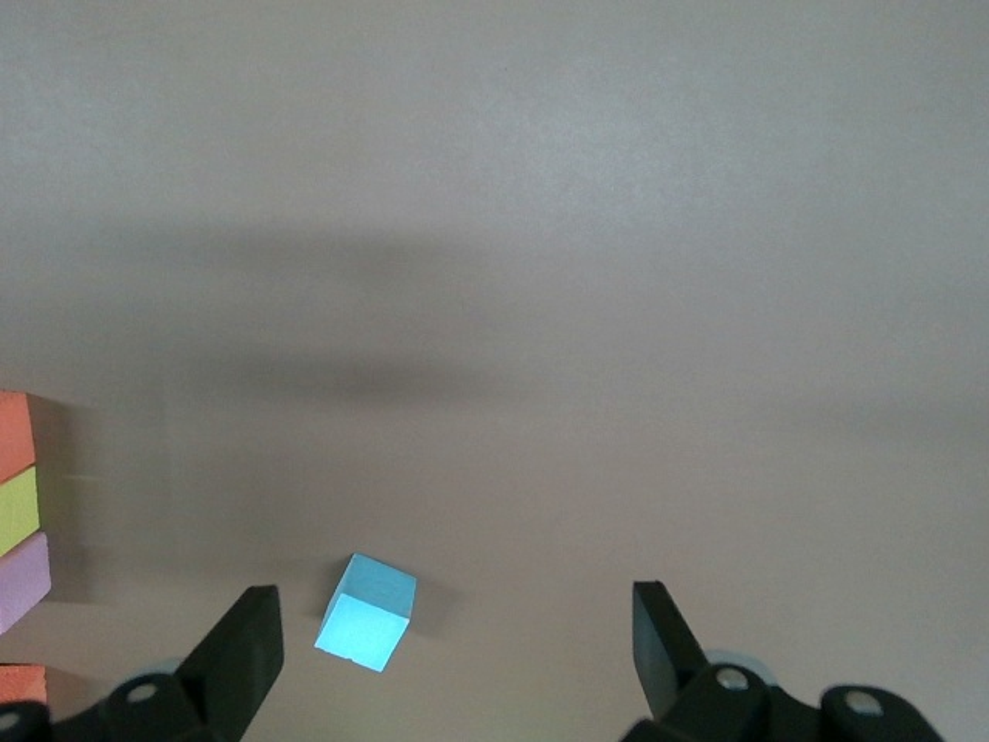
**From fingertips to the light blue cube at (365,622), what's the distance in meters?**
0.365 metres

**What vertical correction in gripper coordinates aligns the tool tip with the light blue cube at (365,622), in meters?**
down by 0.179 metres

